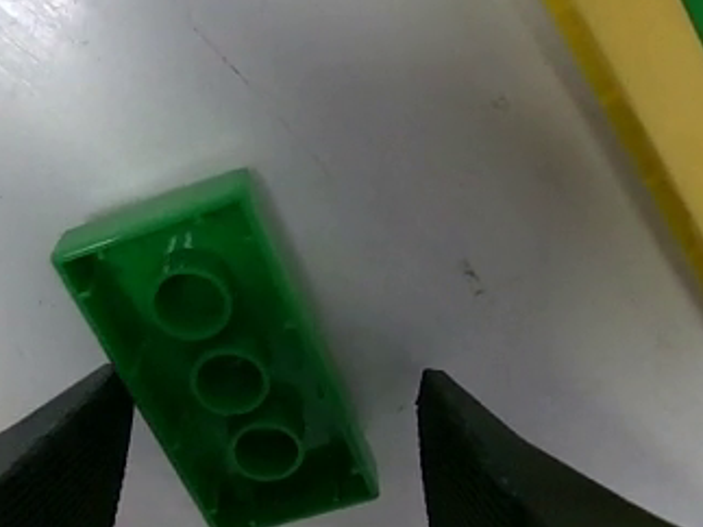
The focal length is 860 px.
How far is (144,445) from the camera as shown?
0.157m

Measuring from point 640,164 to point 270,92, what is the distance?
0.186ft

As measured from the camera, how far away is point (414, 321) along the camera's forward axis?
0.480 feet

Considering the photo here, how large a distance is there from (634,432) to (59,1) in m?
0.124

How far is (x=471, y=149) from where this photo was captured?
5.18 inches

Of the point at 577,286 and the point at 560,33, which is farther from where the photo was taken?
the point at 577,286

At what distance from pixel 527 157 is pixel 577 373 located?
0.044 m

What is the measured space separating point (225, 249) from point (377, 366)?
3.8 cm

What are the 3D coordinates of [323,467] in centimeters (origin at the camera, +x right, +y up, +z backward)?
(-0.5, -3.5, -14.6)

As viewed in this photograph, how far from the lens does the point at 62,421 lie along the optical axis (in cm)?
11.4

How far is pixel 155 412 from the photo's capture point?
0.454ft

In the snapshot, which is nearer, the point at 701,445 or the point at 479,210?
the point at 479,210

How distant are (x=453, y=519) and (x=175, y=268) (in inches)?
2.13

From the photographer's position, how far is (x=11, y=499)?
0.094 meters

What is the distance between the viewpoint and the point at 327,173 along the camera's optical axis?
132mm

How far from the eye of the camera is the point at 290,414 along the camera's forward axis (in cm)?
14.0

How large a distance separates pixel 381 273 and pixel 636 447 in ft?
0.206

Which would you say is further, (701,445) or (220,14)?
(701,445)

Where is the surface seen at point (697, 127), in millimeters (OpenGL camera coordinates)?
(40, 16, -100)

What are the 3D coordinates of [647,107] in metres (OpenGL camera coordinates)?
(0.034, 0.018, -0.100)

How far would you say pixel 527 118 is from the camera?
13.0 centimetres
